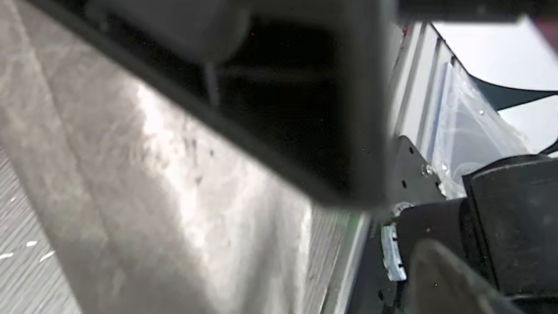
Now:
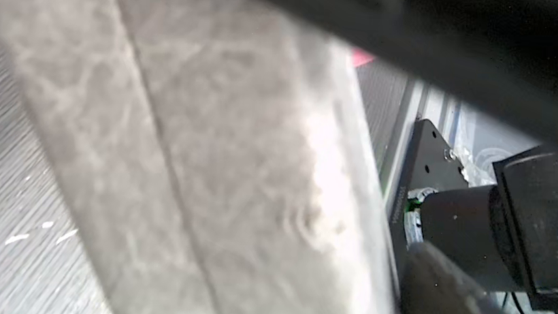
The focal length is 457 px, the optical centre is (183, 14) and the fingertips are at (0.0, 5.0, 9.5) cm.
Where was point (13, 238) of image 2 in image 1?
out of view
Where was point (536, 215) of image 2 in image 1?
[497, 225]
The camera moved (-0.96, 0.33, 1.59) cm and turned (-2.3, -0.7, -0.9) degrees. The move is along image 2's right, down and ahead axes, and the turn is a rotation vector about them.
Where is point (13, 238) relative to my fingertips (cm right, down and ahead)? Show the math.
In image 1: out of view, so can't triangulate
Depth by eye ~ 19.3 cm
Right of the camera ~ -7.2 cm
Down from the camera ~ 8.9 cm
Offset = (right, down, depth) - fingertips = (-7.2, 8.9, 19.3) - (0.0, 5.0, 9.5) = (-7.2, 3.9, 9.8) cm
Would the fingertips close on that exact spot? no
